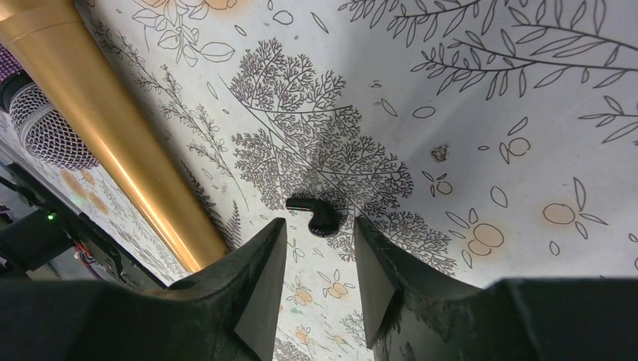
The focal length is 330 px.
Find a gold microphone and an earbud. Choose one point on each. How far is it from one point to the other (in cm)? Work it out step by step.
Gold microphone: at (45, 37), depth ≈ 15.0 cm
Earbud: at (324, 222), depth ≈ 15.2 cm
Offset across the image ≈ 15.6 cm
Depth offset = 15.2 - 15.0 = 0.2 cm
Distance = √(offset across the image² + depth offset²) = √(15.6² + 0.2²) = 15.6 cm
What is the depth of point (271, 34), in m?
0.121
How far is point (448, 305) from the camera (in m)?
0.044
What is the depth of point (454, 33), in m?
0.091
